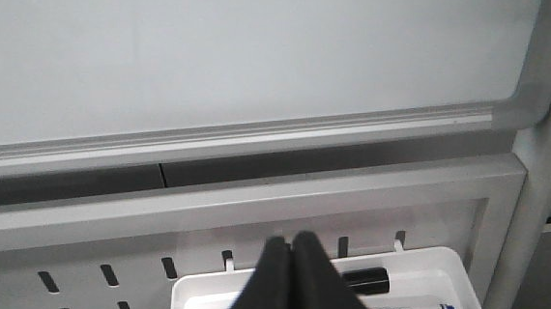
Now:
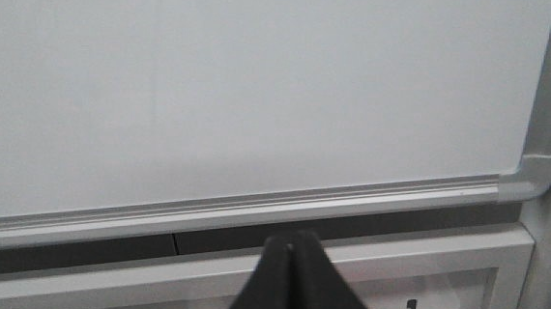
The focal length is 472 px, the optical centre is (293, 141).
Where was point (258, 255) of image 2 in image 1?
[247, 187]
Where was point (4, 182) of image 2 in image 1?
out of view
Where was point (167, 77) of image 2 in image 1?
out of view
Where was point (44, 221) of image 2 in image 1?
[22, 151]
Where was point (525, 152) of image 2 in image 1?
[522, 78]
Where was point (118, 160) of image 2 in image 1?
[96, 86]
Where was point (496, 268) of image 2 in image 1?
[486, 199]
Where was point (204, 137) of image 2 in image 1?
[187, 61]
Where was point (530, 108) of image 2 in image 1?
[530, 30]
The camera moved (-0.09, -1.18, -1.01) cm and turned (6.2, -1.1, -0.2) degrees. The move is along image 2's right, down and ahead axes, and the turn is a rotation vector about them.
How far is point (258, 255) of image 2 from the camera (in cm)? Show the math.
In image 1: (247, 187)
Lens distortion: small
Without the rotation = (247, 187) rotated by (-6.2, 1.1, 0.2) degrees = (255, 239)
Parallax in y = 239 - 255 = -16 px
Pixels from centre = 239 - 141 = 98 px
Depth = (focal length * move down - pixels from centre * move ahead) / parallax = (472 * (-1.18) - 98 * (-1.01)) / (-16) = (-556.96 - (-98.98)) / (-16) = -457.98 / (-16) = 28.6 cm
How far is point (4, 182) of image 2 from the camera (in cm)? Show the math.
In image 1: out of view, so can't triangulate
Depth ≈ 24.2 cm
